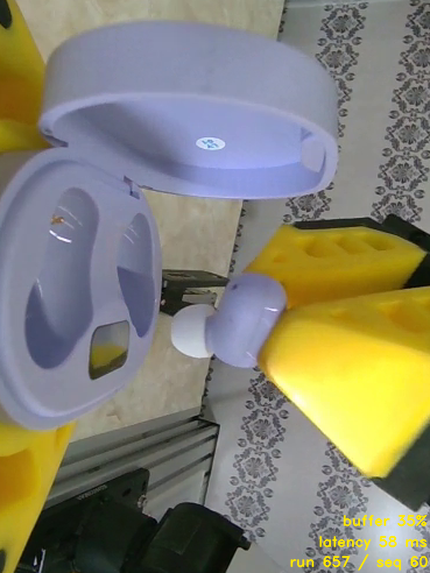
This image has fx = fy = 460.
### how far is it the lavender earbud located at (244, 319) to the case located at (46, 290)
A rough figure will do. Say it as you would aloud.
four centimetres

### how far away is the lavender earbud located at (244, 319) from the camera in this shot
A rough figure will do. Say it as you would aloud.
ten centimetres

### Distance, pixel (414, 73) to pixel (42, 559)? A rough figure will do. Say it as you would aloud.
seventy-six centimetres

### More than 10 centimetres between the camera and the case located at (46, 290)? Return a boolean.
false

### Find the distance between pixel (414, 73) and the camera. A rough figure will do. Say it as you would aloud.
sixty-eight centimetres

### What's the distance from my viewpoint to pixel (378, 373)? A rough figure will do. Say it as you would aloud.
nine centimetres

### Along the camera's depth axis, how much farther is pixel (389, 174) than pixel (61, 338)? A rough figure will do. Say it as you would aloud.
sixty-one centimetres

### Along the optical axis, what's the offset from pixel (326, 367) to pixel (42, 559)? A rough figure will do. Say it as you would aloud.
twenty-eight centimetres

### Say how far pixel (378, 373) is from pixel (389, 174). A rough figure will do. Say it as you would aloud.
sixty-five centimetres

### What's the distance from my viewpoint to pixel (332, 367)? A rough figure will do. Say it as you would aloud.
nine centimetres

